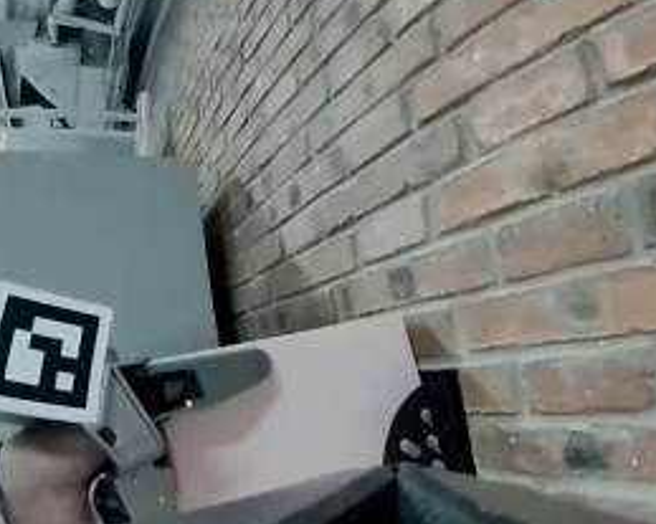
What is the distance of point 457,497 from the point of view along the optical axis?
0.080m

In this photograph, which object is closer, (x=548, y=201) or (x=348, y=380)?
(x=548, y=201)

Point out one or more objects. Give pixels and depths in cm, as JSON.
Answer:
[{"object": "file holder", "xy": [434, 426], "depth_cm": 31.7}, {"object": "folder", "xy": [310, 411], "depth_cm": 28.8}]

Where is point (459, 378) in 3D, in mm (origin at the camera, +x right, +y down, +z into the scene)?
(126, 113, 344)

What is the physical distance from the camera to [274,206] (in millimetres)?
639

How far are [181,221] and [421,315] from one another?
52.4cm

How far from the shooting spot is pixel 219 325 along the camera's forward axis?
0.915 meters

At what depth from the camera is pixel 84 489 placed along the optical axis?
18.7cm

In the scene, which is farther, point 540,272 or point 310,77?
point 310,77

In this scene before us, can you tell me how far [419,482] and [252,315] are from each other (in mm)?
675

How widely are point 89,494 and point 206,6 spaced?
1176mm

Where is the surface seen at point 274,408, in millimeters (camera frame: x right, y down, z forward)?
(-42, 109, 277)

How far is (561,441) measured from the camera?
0.256m

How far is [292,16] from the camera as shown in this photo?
579mm

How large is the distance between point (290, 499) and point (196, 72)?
1164 millimetres

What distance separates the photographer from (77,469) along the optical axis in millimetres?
183

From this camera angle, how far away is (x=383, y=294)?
0.428m

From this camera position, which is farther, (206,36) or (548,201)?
(206,36)
